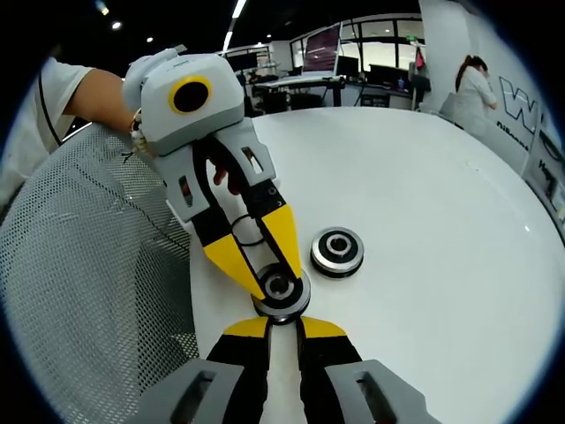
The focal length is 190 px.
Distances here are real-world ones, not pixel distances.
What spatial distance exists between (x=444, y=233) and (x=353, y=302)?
138mm

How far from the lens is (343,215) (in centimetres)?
18.5

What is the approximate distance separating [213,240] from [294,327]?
80mm

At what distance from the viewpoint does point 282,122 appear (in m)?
0.431

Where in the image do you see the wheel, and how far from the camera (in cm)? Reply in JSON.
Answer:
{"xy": [281, 291], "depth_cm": 12.0}

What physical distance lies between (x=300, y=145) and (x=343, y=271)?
0.253 metres

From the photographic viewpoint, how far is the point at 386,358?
0.090 meters

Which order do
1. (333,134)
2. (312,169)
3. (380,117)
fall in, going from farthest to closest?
(380,117) > (333,134) > (312,169)

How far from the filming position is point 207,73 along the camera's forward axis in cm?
7.6

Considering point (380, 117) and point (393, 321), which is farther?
point (380, 117)

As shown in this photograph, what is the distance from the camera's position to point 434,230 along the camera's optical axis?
15.6 cm

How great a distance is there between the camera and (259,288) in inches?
4.43

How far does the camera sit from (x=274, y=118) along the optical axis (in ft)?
1.520

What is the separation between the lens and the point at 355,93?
59.66 inches

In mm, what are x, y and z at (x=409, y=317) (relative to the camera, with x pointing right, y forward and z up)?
(94, 106, -70)

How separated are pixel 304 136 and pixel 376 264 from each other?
0.966 feet

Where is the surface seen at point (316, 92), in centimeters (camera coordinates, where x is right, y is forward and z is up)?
(41.3, 196.0, 173.6)

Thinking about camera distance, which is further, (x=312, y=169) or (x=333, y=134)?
(x=333, y=134)
